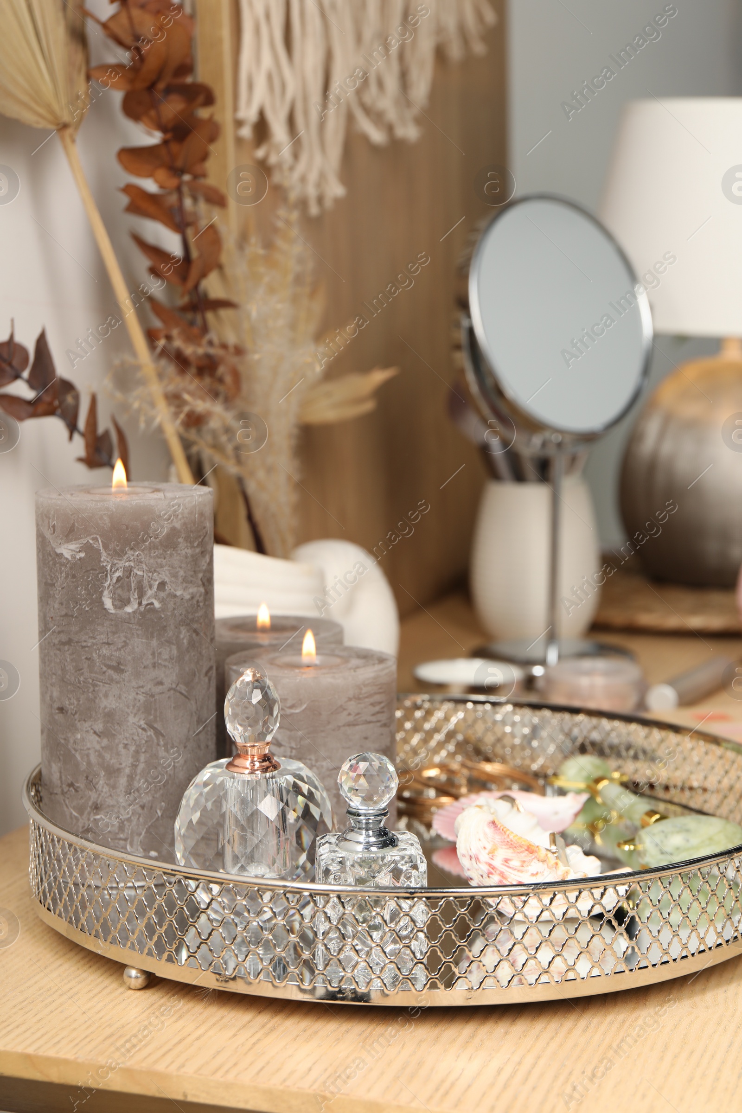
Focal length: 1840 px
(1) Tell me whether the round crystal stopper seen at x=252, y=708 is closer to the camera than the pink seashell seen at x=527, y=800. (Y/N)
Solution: Y
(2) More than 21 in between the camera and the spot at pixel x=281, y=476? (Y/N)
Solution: Y
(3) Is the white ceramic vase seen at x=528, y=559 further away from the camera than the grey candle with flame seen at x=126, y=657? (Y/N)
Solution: Y
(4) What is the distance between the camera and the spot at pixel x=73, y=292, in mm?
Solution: 930 mm
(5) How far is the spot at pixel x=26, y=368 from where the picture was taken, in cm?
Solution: 86.0 cm
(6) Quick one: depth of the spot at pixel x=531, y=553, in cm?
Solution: 126.7 cm
